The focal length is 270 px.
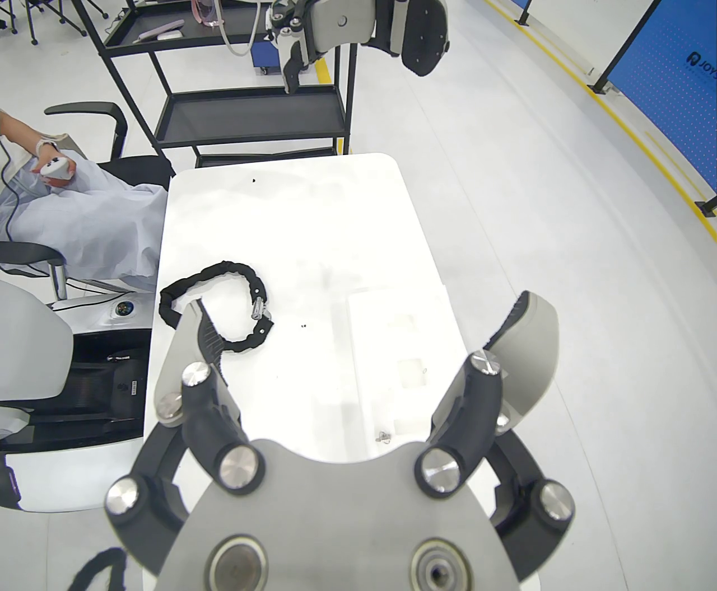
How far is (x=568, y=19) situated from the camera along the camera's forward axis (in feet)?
7.590

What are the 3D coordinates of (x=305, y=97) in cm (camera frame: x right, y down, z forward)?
(-19.7, -86.6, 118.8)

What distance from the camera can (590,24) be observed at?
83.90 inches

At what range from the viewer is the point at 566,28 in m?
2.360

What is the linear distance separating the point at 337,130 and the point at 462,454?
1.234 metres

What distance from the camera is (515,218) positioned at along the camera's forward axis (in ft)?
4.829

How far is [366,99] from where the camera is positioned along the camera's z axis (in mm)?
1839

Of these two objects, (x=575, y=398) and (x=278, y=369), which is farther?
(x=575, y=398)

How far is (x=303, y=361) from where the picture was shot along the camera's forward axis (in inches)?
19.77

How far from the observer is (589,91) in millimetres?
2221

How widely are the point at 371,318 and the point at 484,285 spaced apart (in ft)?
3.250

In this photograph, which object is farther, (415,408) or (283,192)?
(283,192)

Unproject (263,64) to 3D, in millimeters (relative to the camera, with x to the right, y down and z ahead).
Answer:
(-600, -1585, 1812)

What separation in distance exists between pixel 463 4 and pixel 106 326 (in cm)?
464.1

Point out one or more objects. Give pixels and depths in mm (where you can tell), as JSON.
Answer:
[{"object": "chain lock", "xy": [224, 305]}, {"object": "black shelf cart", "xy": [252, 117], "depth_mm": 1101}]

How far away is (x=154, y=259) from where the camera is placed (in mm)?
632

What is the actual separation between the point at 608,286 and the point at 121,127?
2220mm

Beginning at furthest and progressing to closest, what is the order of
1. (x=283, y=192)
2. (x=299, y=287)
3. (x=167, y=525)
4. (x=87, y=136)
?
(x=87, y=136) → (x=283, y=192) → (x=299, y=287) → (x=167, y=525)
